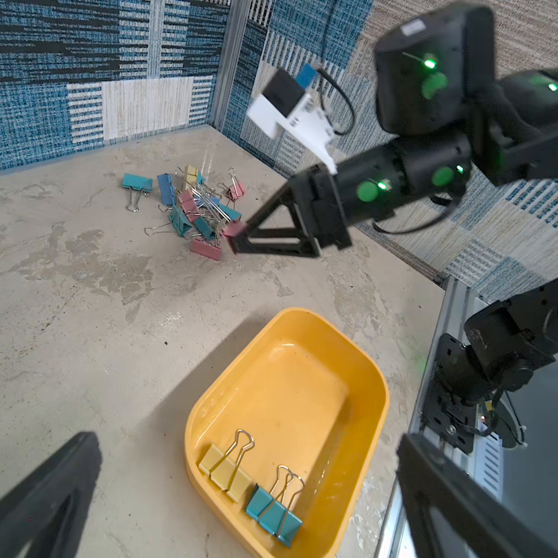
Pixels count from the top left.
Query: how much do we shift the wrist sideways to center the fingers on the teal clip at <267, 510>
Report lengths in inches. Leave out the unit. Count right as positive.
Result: 0.6
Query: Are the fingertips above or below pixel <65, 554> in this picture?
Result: above
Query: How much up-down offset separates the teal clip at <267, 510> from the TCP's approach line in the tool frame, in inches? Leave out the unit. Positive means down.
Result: 9.4
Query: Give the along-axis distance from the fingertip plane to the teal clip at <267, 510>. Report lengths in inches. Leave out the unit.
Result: 4.2
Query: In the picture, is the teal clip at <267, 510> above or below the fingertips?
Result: below
